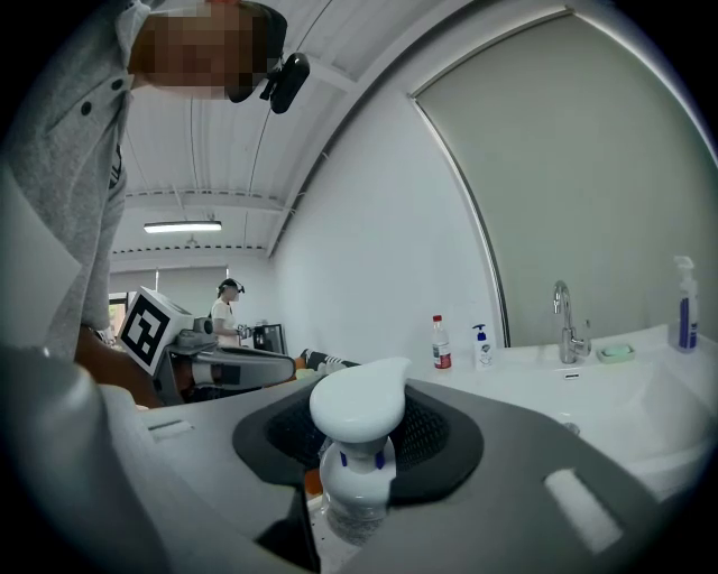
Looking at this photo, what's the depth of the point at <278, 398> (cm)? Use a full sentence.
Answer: In camera coordinates, the point at <278, 398> has a depth of 6.7 cm.
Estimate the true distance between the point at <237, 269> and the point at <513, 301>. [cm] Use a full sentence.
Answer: Taking depth into account, the point at <237, 269> and the point at <513, 301> are 417.1 cm apart.
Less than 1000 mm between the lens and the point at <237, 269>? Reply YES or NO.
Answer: NO.
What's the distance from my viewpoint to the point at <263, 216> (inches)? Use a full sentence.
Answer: The estimated depth of the point at <263, 216> from the camera is 96.4 in.
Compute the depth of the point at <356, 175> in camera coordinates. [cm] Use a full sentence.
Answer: Looking through the camera, the point at <356, 175> is about 115.3 cm away.
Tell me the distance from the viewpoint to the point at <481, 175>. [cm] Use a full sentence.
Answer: Along the camera's viewing axis, the point at <481, 175> is 63.7 cm out.
